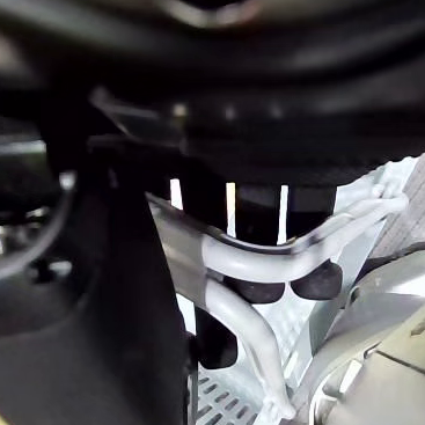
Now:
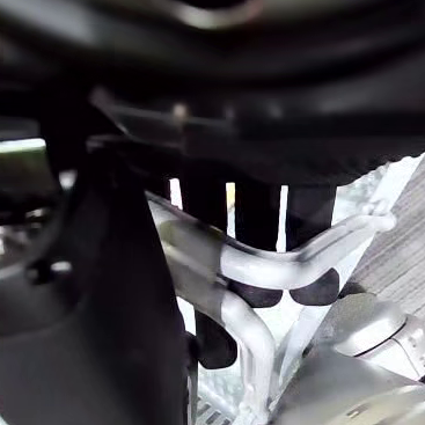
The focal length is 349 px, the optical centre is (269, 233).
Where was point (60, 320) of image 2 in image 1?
on the gripper
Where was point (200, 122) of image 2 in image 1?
on the gripper
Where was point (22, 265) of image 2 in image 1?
on the gripper
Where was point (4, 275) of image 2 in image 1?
on the gripper
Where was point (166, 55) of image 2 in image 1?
on the gripper
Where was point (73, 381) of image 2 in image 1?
on the gripper
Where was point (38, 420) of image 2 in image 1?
on the gripper
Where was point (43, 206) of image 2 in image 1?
on the gripper
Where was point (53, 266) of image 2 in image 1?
on the gripper
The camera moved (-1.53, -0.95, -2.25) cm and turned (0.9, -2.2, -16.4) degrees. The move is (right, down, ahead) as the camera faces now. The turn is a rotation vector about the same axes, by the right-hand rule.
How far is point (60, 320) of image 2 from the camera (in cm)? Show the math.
Same point in image 1: it moves with the camera, so can't triangulate
Depth by eye ≈ 4.5 cm
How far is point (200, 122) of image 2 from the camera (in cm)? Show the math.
Same point in image 1: it moves with the camera, so can't triangulate
Depth by eye ≈ 4.9 cm
